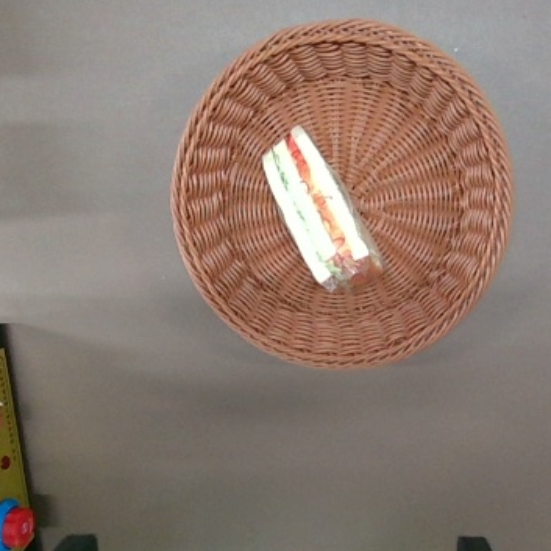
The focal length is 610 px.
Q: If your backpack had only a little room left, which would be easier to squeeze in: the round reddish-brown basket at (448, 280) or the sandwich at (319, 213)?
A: The sandwich.
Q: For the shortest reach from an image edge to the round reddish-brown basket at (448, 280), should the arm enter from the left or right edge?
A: Right.
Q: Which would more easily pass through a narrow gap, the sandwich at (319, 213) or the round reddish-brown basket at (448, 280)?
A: The sandwich.
